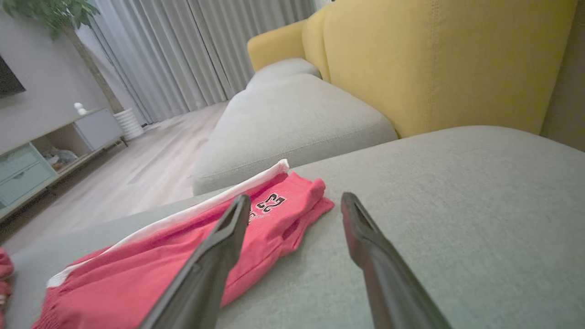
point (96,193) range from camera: 1.7 m
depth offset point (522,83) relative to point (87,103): -2.2 m
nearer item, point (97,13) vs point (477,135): point (477,135)
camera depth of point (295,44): 2.3 m
